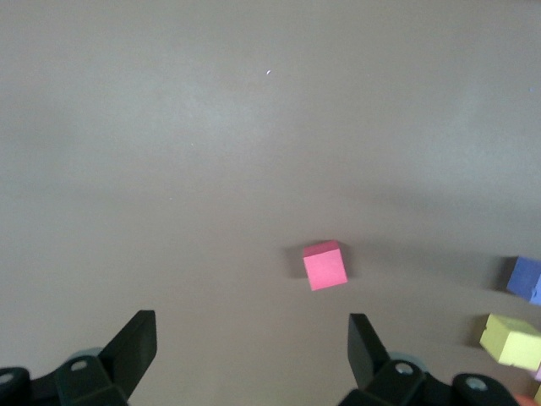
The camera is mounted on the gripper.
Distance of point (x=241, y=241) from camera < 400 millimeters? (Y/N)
N.
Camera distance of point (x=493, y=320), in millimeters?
Close to 576 millimeters.
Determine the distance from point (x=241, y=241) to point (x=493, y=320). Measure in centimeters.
47.1 centimeters
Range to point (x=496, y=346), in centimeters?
Maybe 55.2 centimeters.
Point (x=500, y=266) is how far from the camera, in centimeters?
About 57.5 centimeters.
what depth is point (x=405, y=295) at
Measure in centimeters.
Approximately 59.6 centimeters.
